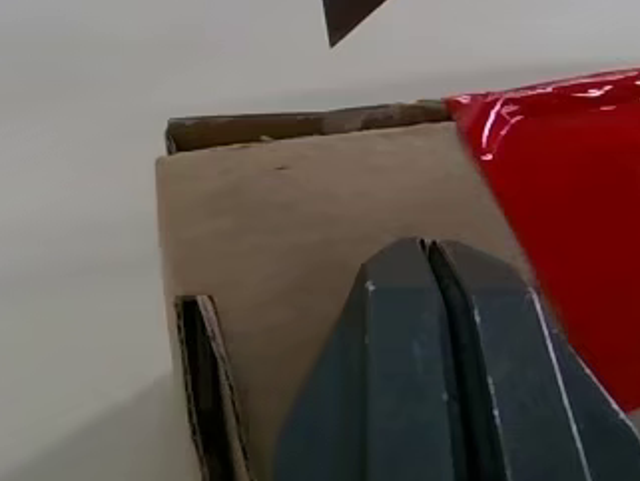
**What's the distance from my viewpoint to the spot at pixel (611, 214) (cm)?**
11.5 cm.

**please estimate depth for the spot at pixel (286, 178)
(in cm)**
11.7 cm.

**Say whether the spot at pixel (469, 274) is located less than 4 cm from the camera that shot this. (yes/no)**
No.

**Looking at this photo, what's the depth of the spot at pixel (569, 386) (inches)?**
2.6 in.

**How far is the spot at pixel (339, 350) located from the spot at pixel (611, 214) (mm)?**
60 mm.

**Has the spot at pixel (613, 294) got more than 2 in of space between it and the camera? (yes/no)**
Yes.

